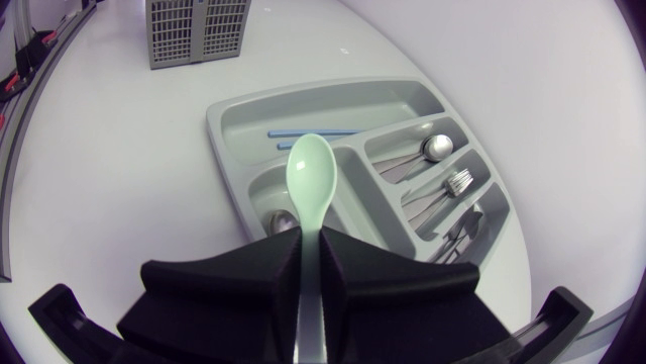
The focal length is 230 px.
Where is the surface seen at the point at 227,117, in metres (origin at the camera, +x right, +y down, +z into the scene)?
(-0.087, -0.053, 0.215)

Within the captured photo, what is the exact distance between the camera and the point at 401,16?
21.89 inches

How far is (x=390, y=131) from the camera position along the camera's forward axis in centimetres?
24.5

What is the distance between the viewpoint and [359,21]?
24.89 inches

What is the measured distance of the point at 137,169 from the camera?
0.176 m

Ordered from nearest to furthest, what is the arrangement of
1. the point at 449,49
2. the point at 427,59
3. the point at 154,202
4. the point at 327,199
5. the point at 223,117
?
the point at 327,199 → the point at 154,202 → the point at 223,117 → the point at 449,49 → the point at 427,59

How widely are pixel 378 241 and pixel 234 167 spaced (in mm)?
148

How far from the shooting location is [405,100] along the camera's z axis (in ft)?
1.245

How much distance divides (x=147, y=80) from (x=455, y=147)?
47.6 centimetres

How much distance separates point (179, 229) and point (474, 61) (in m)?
0.664

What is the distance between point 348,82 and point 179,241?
257 mm

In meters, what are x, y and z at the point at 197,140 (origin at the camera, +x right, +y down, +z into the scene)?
(-0.121, -0.032, 0.217)

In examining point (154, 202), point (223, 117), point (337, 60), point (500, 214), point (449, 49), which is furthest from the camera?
point (449, 49)

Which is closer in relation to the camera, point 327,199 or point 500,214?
point 327,199

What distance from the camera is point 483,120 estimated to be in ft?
1.482

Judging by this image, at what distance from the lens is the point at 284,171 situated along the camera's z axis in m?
0.195

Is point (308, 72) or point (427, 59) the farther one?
point (427, 59)

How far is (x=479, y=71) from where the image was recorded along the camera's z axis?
0.421 meters

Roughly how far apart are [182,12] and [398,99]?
1.187ft

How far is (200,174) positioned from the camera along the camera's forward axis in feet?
0.653

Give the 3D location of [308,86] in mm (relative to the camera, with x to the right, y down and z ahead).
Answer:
(-6, -96, 250)

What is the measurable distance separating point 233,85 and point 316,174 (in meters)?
0.232

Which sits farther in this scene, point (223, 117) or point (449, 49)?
point (449, 49)
